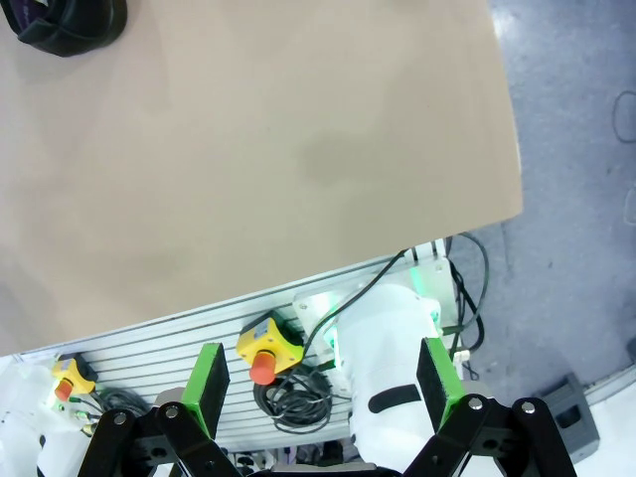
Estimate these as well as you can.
How far away does the yellow emergency-stop button @ (266, 350) sit from the point where this was shot? Give it in inches. Return JSON. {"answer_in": 20.7}
how far apart the spot at (510, 238) and the yellow emergency-stop button @ (266, 350)
Give it in inches. Return JSON. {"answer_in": 46.6}
How far is the spot at (78, 186) from where the picture was taken? Give it in inches. Return JSON. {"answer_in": 12.3}
ok so the spot at (588, 384) and the spot at (187, 158), which one is further away from the camera in this shot
Return JSON. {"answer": "spot at (588, 384)"}
How far into the scene is the spot at (441, 157), counting from the camera? Give it in inches. Return JSON. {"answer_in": 11.9}
camera distance: the spot at (339, 397) less than the spot at (510, 238)? Return JSON. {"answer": true}
Depth reading at the spot at (602, 285)? Give it in inches. Return JSON. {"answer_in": 56.9}
I'd like to know the distance between the spot at (441, 157) and the spot at (588, 384). Give it in inches. Return JSON. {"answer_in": 100.9}
